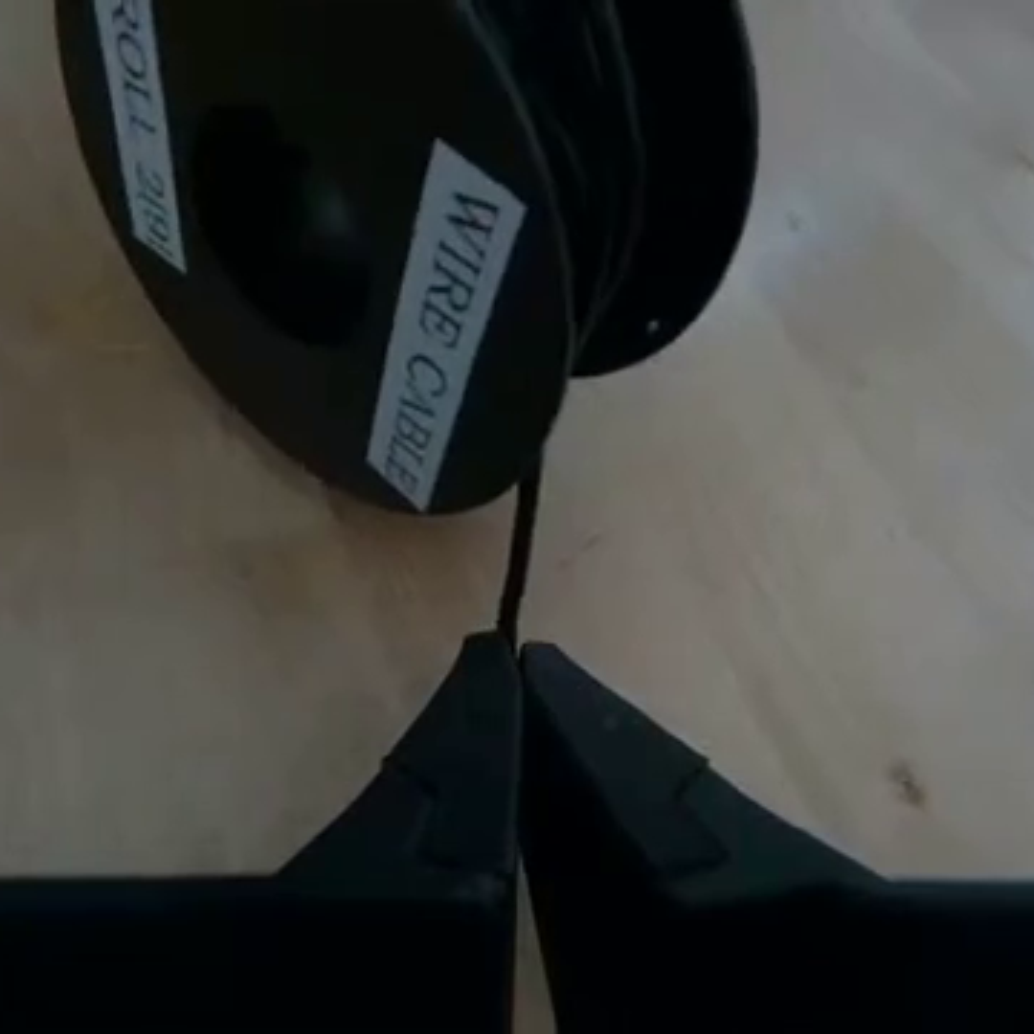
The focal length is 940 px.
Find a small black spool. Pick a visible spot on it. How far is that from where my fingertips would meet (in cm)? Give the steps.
Where the fingertips would meet: pixel (518, 682), depth ≈ 10.9 cm
Small black spool: pixel (426, 185), depth ≈ 8.1 cm
Ahead = object depth − fingertip depth = 8.1 − 10.9 = -2.8 cm
Right of the fingertips ≈ -1.1 cm
Down from the fingertips ≈ -4.8 cm
Straight-line distance = √(ahead² + right² + down²) = √((-2.8)² + (-1.1)² + (-4.8)²) = 5.7 cm
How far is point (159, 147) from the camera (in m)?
0.099
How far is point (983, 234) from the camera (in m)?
0.180
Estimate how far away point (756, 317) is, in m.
0.156
